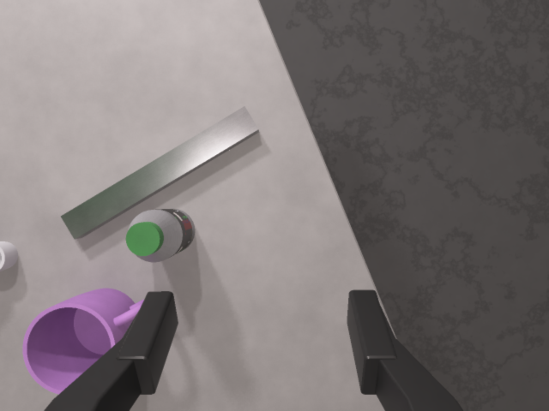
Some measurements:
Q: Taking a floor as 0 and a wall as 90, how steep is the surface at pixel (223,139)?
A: about 0 degrees
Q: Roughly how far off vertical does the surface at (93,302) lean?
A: about 1 degree
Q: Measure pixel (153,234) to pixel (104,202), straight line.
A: about 12.1 cm
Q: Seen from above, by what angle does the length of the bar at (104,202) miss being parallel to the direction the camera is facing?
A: about 62 degrees
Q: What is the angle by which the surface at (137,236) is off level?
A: about 0 degrees
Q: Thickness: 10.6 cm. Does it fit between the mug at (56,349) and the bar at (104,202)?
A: no
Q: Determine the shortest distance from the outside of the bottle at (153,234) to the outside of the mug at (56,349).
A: about 4.3 cm
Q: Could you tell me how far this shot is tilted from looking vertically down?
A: about 0 degrees
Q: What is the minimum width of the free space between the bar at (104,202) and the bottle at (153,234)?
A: about 2.1 cm
